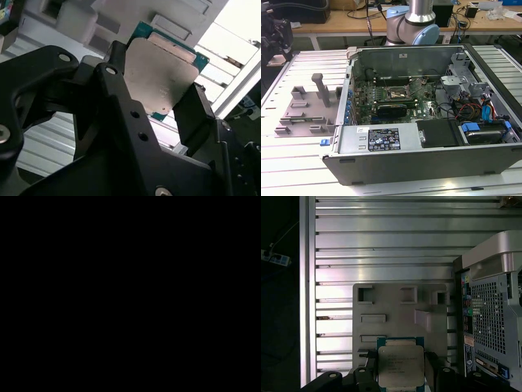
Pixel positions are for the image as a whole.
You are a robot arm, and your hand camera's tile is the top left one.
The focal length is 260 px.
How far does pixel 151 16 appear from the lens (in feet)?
1.124

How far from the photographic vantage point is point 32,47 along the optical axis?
392mm

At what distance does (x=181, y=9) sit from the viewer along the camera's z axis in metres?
0.332

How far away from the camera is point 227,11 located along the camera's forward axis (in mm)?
336

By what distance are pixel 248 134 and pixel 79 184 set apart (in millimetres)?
1596

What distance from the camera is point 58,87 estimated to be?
0.103 m

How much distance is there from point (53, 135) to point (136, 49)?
0.397 m

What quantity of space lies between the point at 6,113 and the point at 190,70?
10.3 centimetres

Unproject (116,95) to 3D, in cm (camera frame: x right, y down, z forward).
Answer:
(-0.5, -0.1, 9.4)

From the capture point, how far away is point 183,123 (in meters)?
0.145

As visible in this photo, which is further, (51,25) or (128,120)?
(51,25)

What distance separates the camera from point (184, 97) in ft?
0.506

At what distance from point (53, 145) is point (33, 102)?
0.433m

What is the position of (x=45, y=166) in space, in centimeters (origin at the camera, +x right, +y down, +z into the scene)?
(-17.7, 14.3, 54.5)

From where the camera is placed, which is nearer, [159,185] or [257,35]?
[159,185]

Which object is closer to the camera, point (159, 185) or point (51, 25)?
point (159, 185)

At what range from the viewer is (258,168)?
107mm
